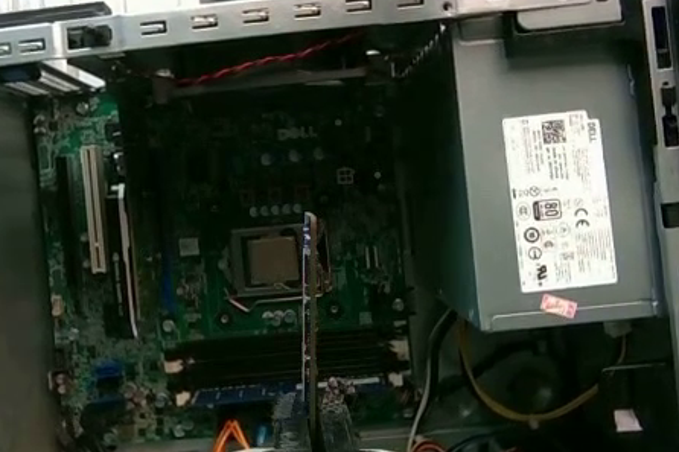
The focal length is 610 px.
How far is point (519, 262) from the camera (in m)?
0.27
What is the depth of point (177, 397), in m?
0.40
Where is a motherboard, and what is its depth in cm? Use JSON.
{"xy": [177, 201], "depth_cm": 41.4}
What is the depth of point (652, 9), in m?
0.26
